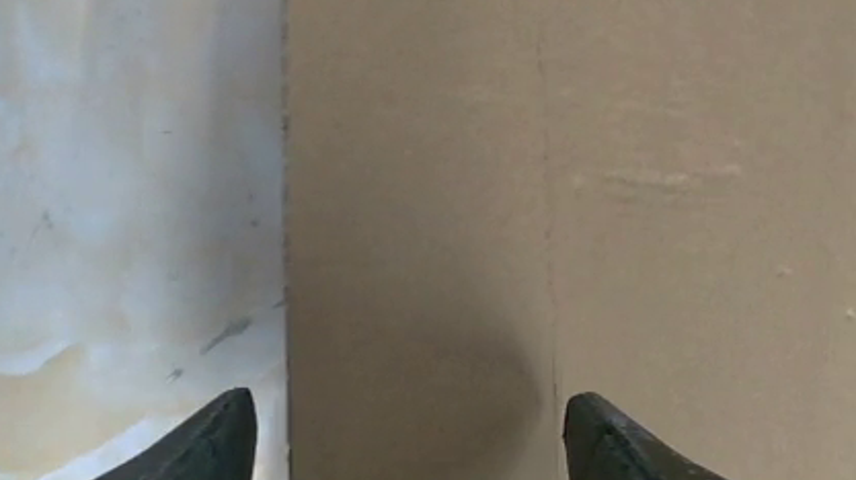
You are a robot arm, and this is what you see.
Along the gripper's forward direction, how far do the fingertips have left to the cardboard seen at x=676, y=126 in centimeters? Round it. 7 centimeters
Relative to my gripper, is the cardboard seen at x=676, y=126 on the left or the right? Right
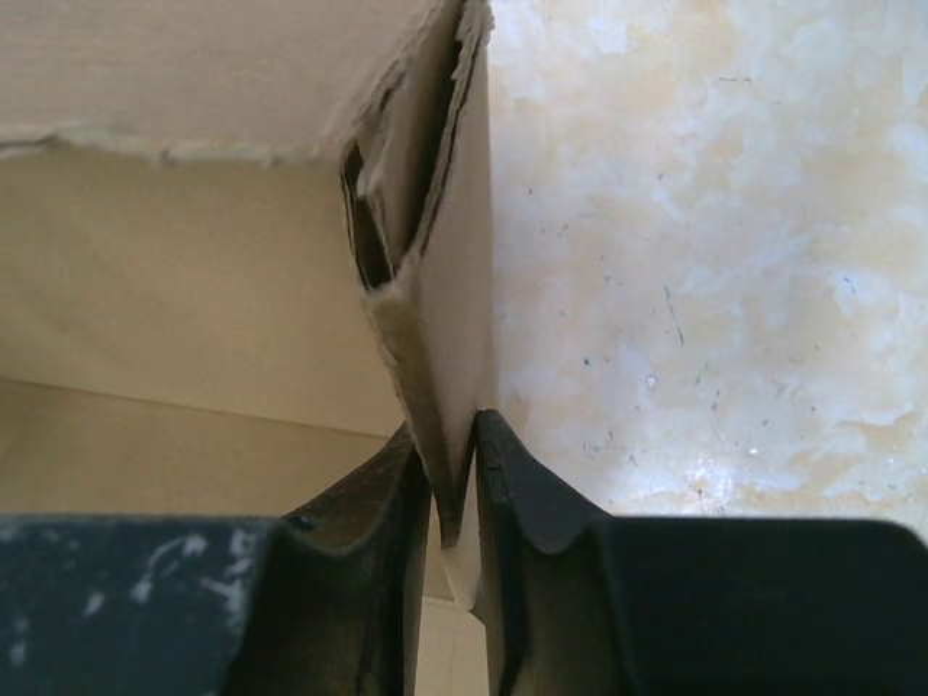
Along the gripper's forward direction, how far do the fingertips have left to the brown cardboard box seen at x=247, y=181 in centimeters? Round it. 7 centimeters
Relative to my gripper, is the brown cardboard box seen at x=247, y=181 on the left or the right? Left
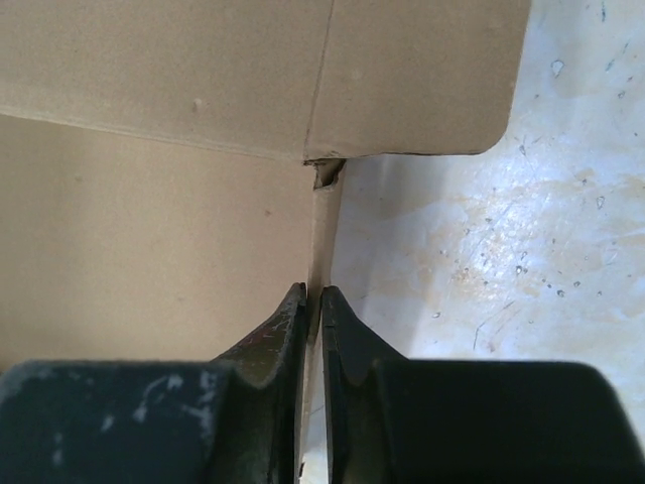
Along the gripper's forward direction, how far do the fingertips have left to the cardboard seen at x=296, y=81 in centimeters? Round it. 3 centimeters
